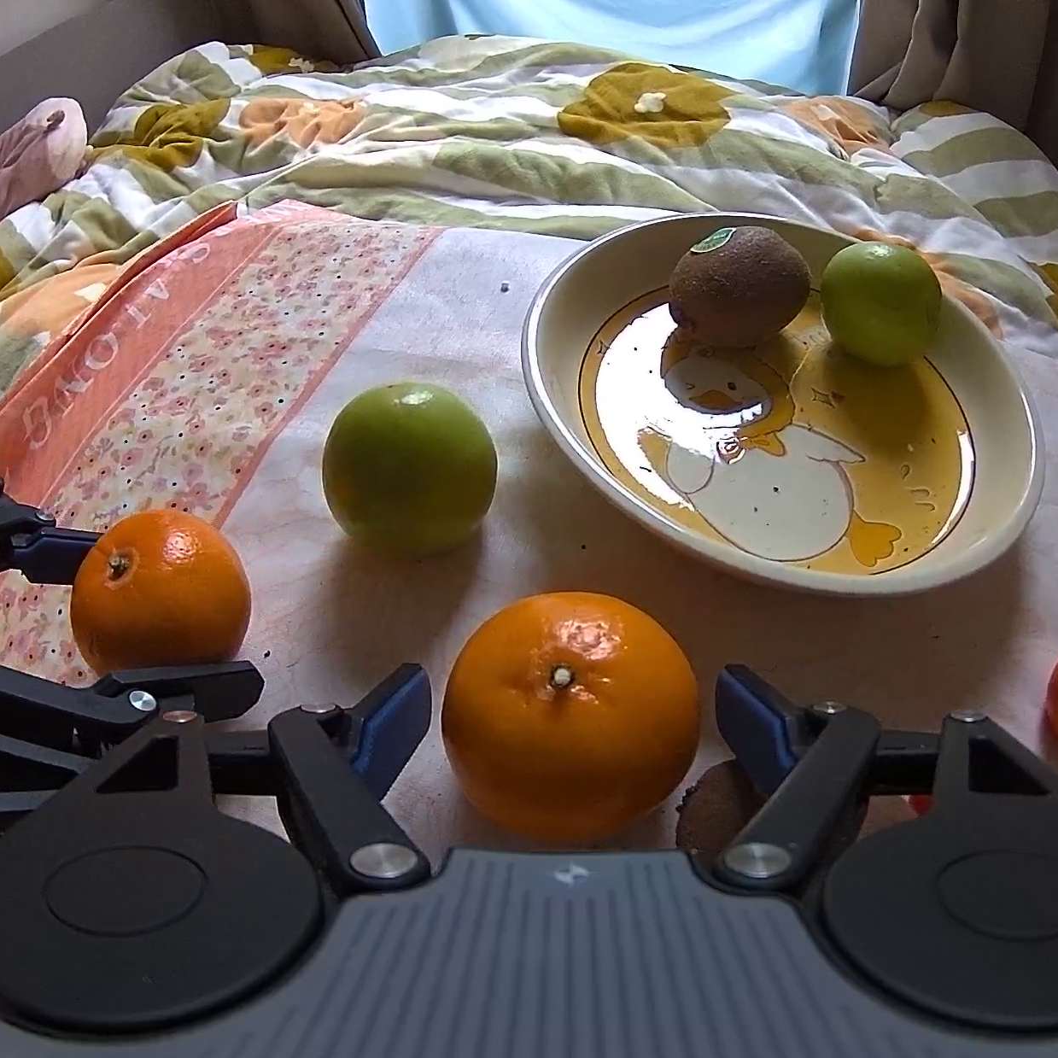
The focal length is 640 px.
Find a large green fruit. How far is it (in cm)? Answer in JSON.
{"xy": [411, 479], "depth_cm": 17.4}
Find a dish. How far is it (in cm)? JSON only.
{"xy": [552, 377], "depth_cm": 21.3}
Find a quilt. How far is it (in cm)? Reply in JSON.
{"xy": [475, 146], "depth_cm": 71.8}
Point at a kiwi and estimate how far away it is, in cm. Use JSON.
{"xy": [739, 274], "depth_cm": 21.9}
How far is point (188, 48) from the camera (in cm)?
95.6
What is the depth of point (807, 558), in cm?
19.3
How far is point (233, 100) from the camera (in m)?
0.820
